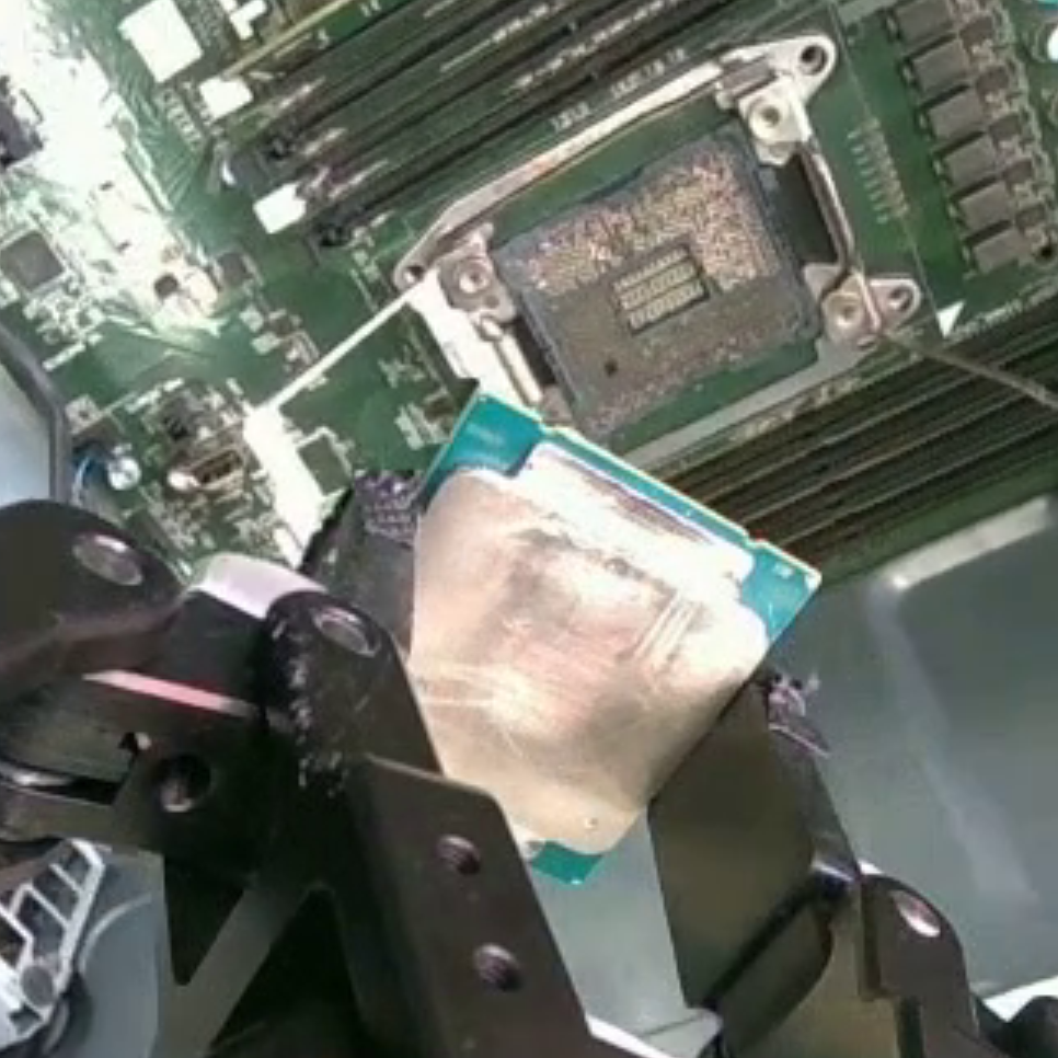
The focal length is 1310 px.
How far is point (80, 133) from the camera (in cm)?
27.6
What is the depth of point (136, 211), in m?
0.285
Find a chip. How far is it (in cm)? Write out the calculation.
Location: (658, 287)
Opposite edges: (538, 343), (778, 227)
Span in pixels = sqrt((778 - 538)^2 + (343 - 227)^2) = 267 px
Actual span ≈ 5.7 cm
Distance = focal length * actual span / span in pixels = 1310 * 5.7 / 267 = 28.0 cm
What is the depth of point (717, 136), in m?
0.271
